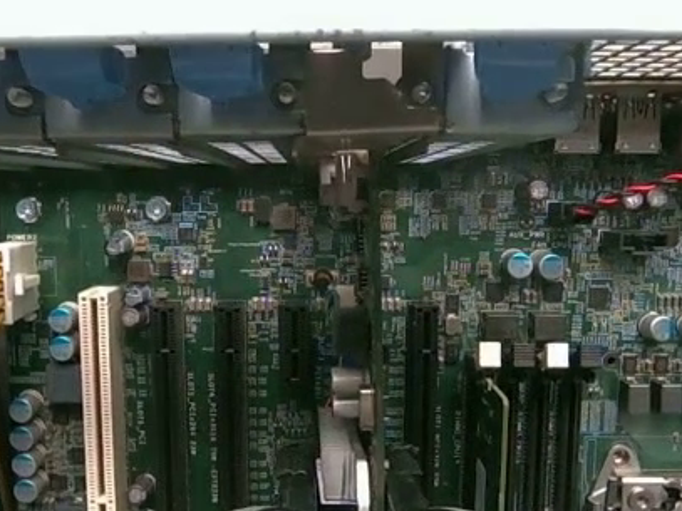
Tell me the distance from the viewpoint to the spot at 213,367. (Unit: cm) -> 21.4 centimeters
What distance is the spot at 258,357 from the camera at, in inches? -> 8.4 inches
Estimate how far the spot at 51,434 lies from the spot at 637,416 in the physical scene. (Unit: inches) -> 7.7 inches
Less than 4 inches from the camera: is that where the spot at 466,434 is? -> nope
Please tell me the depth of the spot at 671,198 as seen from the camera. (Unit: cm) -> 21.3 centimeters
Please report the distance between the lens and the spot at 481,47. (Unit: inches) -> 3.4 inches
